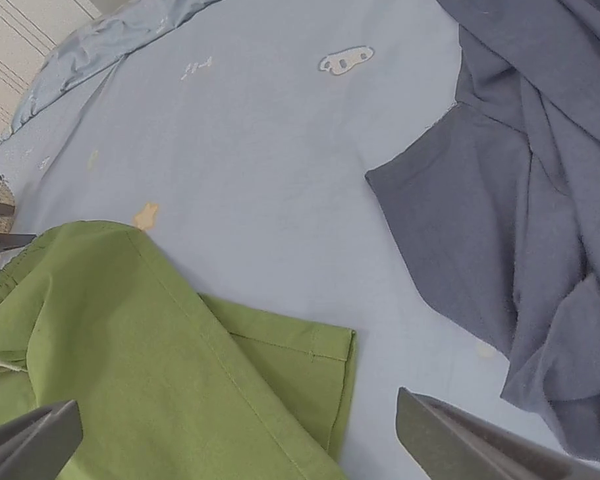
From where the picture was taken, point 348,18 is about 32.2 centimetres away.
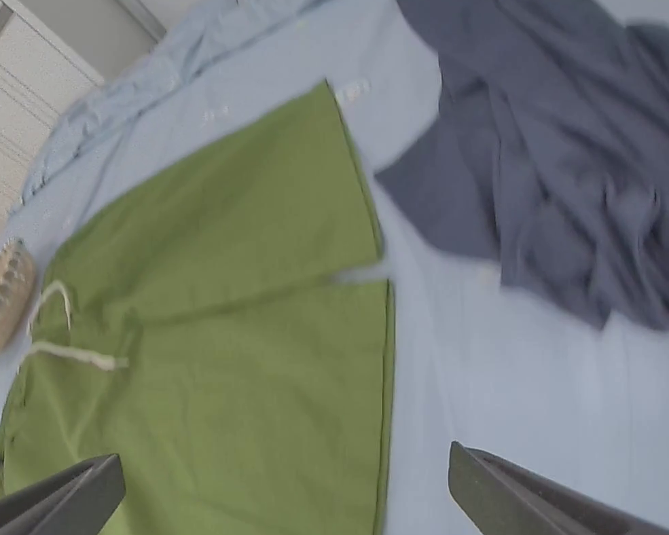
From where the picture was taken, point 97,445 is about 23.8 centimetres away.
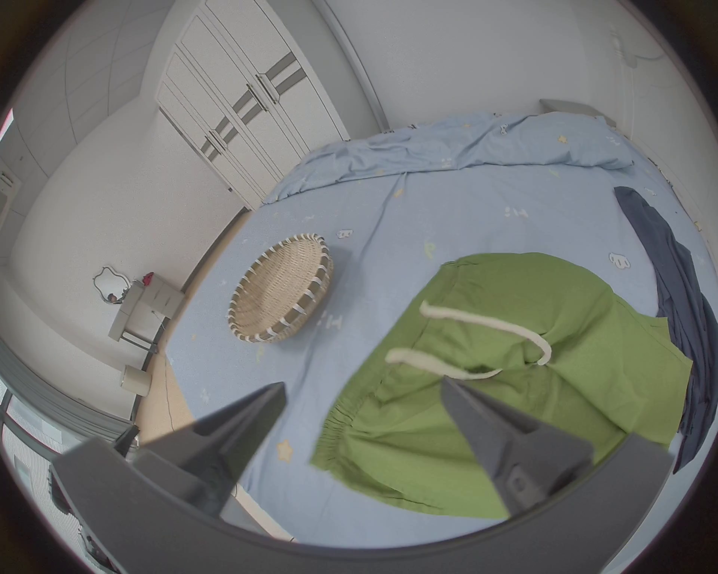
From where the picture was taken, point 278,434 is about 26.7 centimetres away.
